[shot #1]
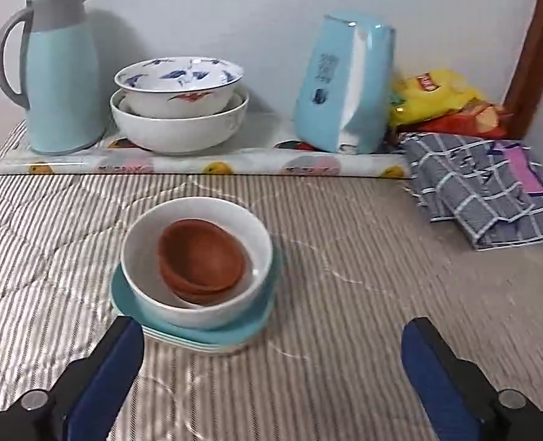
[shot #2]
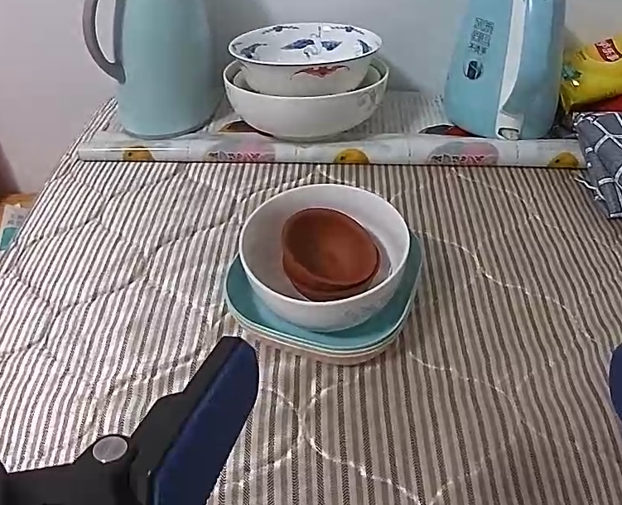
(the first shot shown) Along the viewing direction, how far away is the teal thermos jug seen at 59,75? That's 42.4 cm.
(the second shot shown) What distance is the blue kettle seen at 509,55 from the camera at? It's 49.7 cm away.
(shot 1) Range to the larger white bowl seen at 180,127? About 43.8 cm from the camera.
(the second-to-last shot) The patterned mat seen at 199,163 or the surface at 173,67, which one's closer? Pretty sure it's the patterned mat seen at 199,163.
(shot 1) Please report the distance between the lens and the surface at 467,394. Estimated at 7.6 cm.
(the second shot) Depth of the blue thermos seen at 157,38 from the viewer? Its depth is about 52.3 cm.
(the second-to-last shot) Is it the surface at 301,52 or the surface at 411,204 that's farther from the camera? My answer is the surface at 301,52.
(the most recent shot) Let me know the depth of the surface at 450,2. Its depth is about 60.7 cm.
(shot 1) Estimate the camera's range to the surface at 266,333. 33.3 cm or so.
